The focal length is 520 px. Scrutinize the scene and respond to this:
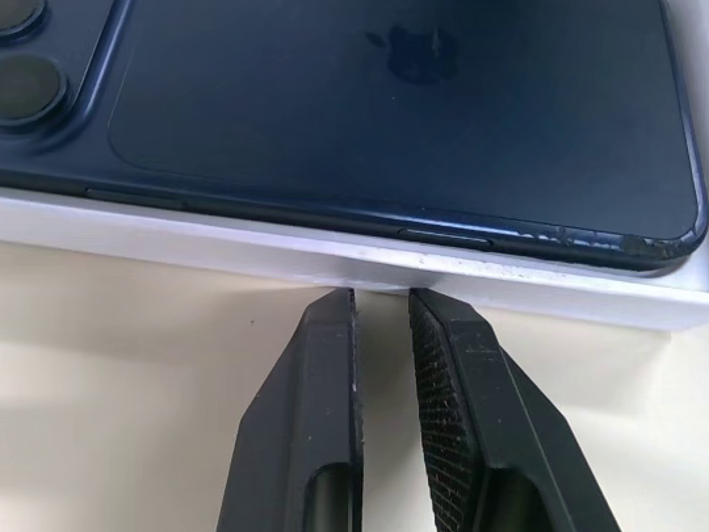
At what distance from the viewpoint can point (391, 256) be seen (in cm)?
8.8

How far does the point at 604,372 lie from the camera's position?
0.353 ft

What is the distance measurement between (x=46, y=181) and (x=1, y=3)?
0.040m

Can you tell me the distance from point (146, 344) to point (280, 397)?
45mm

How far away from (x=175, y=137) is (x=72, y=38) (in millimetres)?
31

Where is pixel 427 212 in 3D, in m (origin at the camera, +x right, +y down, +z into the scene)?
(0.012, -0.009, 0.090)

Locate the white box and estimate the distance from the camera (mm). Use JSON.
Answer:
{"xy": [177, 233], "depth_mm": 85}

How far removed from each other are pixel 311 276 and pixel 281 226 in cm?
1.3

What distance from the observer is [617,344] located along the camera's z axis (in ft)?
0.359

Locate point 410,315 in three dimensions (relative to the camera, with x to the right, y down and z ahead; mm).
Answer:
(10, 9, 95)

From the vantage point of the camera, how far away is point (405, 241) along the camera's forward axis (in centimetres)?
9.1

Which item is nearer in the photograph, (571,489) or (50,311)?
(571,489)

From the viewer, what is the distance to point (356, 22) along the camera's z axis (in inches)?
4.17

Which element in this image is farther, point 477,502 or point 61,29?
point 61,29

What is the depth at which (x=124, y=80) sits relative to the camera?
3.66 inches

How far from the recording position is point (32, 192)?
0.283 feet

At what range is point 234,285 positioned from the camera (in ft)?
0.334
